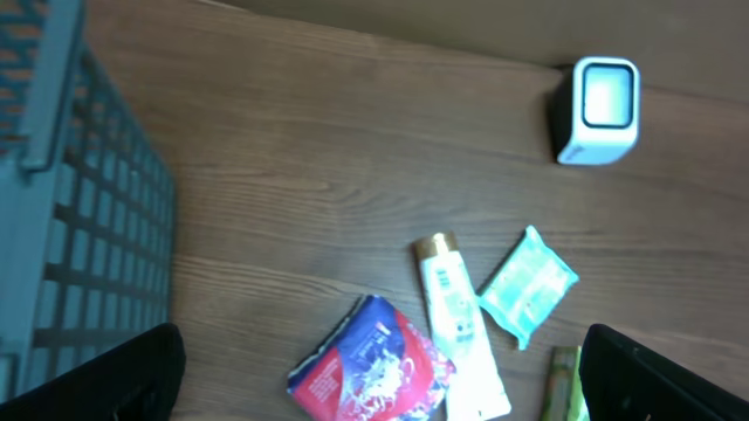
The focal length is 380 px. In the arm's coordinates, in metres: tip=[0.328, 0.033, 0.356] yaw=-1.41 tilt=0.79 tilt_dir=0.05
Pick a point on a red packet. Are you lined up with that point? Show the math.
Red packet: pixel (373, 373)
Spot straight below the gripper: (341, 342)
Gap right in the picture ≈ 0.033 m
Gap up in the picture ≈ -0.029 m
Picture right, in the arm's axes = (cos(yaw), sin(yaw)) = (cos(-1.41), sin(-1.41)) = (0.160, -0.987)
Picture up, in the arm's axes = (-sin(yaw), cos(yaw)) = (0.987, 0.160)
Move = gap right × picture right + gap up × picture up = 0.033 × (0.160, -0.987) + (-0.029) × (0.987, 0.160) = (-0.023, -0.037) m
New position = tip + move = (0.328, 0.033) + (-0.023, -0.037) = (0.305, -0.004) m
Distance to move = √((-0.023)² + (-0.037)²) = 0.044 m
Lined up (within 0.02 m)? 0.044 ≥ 0.02, so no
